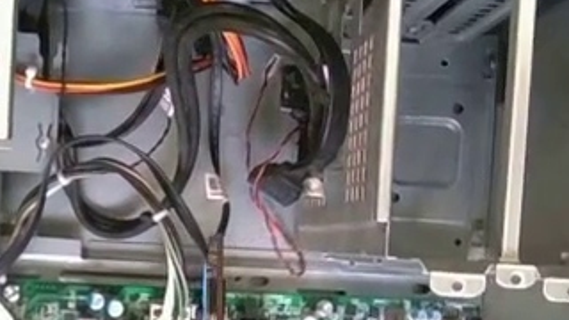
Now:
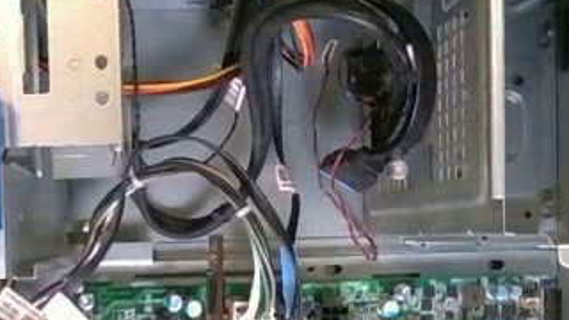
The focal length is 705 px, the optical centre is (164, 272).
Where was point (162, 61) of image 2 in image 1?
[108, 61]
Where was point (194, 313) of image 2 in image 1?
[116, 313]
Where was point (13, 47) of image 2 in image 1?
out of view
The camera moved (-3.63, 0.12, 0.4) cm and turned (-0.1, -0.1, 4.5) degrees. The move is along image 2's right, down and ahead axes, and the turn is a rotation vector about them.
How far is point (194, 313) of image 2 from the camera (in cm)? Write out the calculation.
In image 1: (116, 313)
Lens distortion: small
Corrected for the turn = (116, 313) rotated by (0.1, 0.1, -4.5) degrees = (121, 315)
Shift in x = 121 - 194 = -73 px
Pixels from centre = 121 - 164 = -43 px
Depth = (focal length * move right - pixels from centre * move ahead) / shift = (705 * (-3.63) - (-43) * 0.4) / (-73) = (-2559.15 - (-17.2)) / (-73) = -2541.95 / (-73) = 34.8 cm
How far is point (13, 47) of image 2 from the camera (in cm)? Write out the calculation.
In image 1: out of view, so can't triangulate
Depth by eye ≈ 19.8 cm
